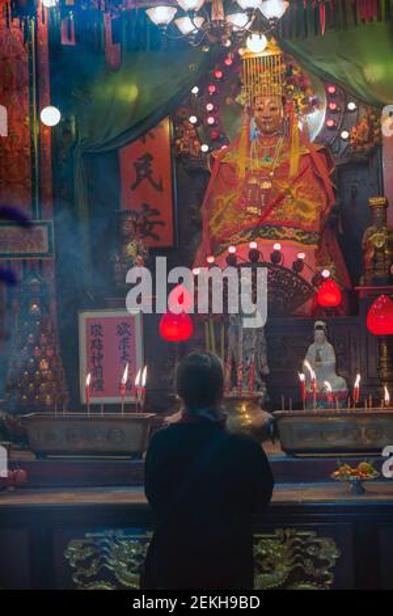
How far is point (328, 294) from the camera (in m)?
7.668
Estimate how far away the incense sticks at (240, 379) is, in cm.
547.7
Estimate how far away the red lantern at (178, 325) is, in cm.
700.0
